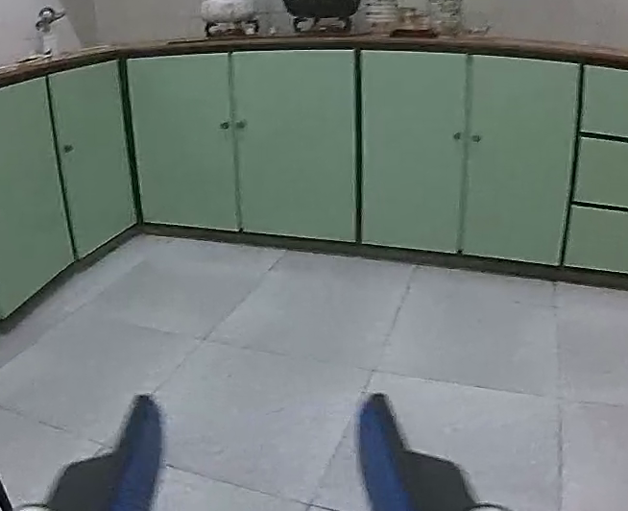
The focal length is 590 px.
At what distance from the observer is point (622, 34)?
194.2cm

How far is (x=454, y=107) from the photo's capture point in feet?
5.887

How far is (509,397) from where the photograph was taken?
1353 millimetres

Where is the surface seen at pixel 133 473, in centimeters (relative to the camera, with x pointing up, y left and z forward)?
(-3.8, 3.1, 9.6)

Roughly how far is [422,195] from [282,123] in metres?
0.535

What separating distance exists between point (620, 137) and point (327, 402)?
120.4cm

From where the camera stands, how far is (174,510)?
3.440ft

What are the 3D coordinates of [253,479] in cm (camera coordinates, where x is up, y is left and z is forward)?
(-45.5, 11.7, 113.3)

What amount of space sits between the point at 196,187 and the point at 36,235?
0.673 meters

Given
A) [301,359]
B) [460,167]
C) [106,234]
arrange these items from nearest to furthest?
[301,359]
[460,167]
[106,234]

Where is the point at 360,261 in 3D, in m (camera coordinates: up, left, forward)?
(-0.021, -0.164, 2.070)

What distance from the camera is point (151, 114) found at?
215.0 centimetres

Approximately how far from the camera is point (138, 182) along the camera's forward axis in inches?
90.12

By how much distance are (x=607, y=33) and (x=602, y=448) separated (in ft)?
5.212

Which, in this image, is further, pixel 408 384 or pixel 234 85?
pixel 234 85

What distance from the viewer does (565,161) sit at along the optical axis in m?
1.740

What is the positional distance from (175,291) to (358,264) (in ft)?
2.083

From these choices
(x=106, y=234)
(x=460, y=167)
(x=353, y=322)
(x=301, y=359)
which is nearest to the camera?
(x=301, y=359)

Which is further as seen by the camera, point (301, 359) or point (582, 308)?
point (582, 308)

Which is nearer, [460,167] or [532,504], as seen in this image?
[532,504]

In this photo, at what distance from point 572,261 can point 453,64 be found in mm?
755

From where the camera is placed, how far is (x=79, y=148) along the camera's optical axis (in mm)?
1927

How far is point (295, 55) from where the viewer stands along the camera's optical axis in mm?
1887
